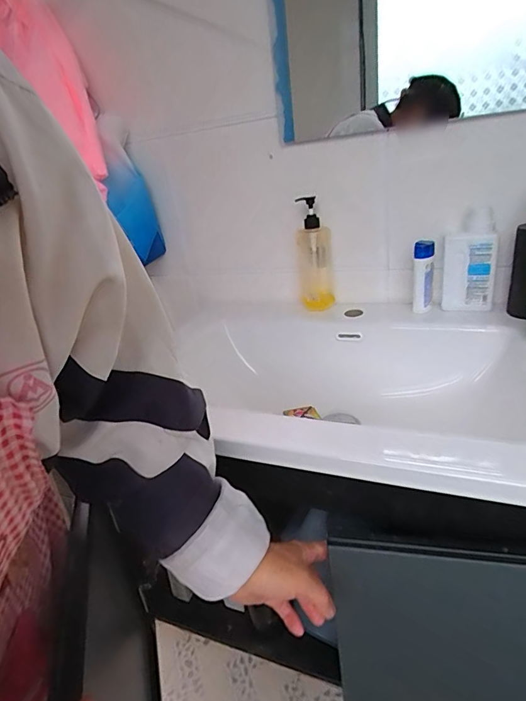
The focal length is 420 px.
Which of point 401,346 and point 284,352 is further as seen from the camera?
point 284,352

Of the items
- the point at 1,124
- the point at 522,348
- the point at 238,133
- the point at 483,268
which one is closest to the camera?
the point at 1,124

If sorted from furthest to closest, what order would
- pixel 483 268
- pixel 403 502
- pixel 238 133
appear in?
pixel 238 133 → pixel 483 268 → pixel 403 502

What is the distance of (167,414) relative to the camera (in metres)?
0.345

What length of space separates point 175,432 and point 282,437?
17.5cm

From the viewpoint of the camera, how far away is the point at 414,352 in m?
0.755

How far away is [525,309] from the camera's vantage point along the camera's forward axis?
70.2 cm

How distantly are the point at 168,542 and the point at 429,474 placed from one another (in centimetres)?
25.5

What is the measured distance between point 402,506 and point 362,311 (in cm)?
45.6

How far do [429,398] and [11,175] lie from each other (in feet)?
2.279

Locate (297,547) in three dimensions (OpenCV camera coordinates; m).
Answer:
(0.035, 0.200, 0.425)

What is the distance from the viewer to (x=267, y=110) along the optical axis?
0.835 meters

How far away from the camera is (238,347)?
90.1 centimetres

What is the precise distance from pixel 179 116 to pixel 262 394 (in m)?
0.622

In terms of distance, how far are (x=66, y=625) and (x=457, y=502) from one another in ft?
1.323

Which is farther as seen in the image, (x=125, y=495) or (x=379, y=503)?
(x=379, y=503)

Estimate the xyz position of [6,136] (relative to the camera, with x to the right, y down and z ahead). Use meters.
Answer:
(-0.120, -0.101, 0.196)

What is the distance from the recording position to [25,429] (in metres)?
0.231

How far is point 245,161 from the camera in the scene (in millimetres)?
886

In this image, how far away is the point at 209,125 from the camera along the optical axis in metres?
0.893

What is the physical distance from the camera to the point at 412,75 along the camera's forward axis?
152.1 centimetres

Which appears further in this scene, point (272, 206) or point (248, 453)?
point (272, 206)

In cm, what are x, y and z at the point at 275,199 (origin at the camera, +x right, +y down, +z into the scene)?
(2.7, -32.0, 88.7)
